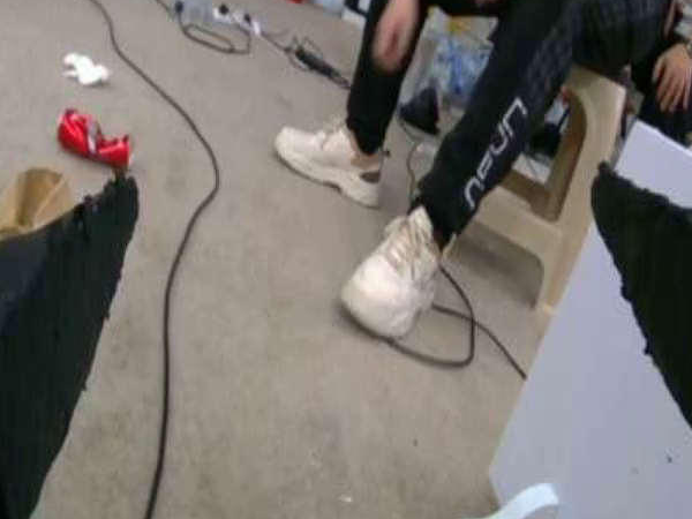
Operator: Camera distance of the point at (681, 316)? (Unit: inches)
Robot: 4.2
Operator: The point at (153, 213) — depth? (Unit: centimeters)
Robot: 96.3
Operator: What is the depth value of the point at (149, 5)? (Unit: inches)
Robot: 79.6
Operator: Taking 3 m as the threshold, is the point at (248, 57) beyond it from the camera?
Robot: No.
